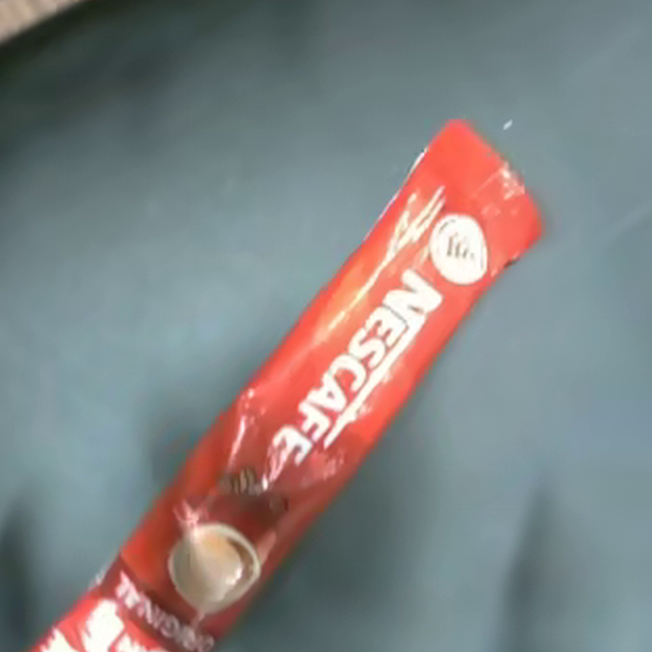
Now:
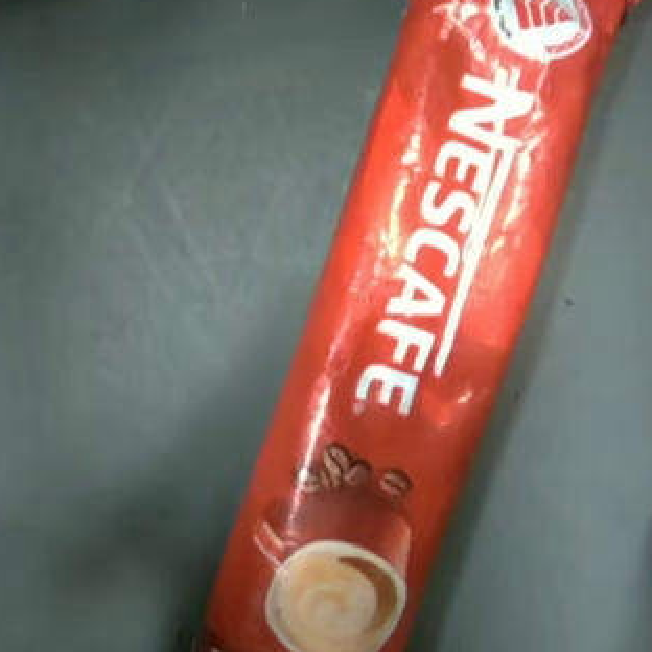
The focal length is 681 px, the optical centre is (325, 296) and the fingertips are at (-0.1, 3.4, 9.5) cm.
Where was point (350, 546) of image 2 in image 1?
[237, 534]
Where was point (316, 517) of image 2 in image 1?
[222, 508]
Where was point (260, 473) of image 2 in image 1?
[188, 473]
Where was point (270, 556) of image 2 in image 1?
[184, 524]
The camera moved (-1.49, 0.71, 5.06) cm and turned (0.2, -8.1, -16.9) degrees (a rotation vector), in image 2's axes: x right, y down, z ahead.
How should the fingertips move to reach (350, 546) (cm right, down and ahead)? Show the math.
In image 1: (237, 534)
Lens distortion: small
Without the rotation = (237, 534) rotated by (-0.2, 8.1, 16.9) degrees = (268, 512)
Parallax in x = 268 − 350 = -82 px
Pixels from centre = 268 − 325 = -57 px
Depth = (focal length × move right − pixels from centre × move ahead) ÷ parallax = (681 × (-1.49) − (-57) × 5.06) ÷ (-82) = (-1014.69 − (-288.42)) ÷ (-82) = -726.27 ÷ (-82) = 8.9 cm
Right of the camera = (x − centre x) × depth ÷ focal length = (350 − 325) × 8.9 ÷ 681 = 0.3 cm
Down from the camera = (y − centre y) × depth ÷ focal length = (546 − 296) × 8.9 ÷ 681 = 3.3 cm
From the fingertips = (right, down, depth) − fingertips = (0.3, 3.3, 8.9) − (-0.1, 3.4, 9.5) = (0.4, -0.1, -0.6) cm
If I closed now, would that point be between the fingertips? yes
